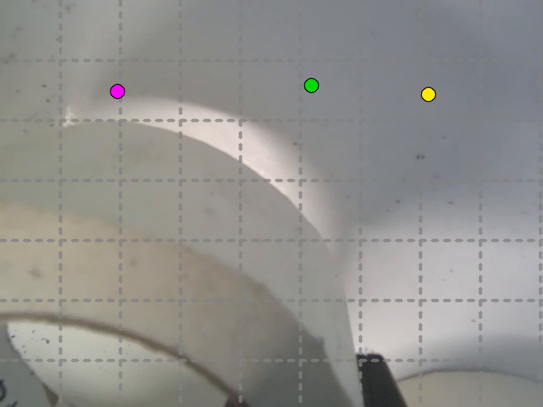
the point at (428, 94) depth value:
9 cm.
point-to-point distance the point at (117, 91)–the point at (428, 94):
9 cm.
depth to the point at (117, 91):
11 cm.
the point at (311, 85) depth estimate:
10 cm.
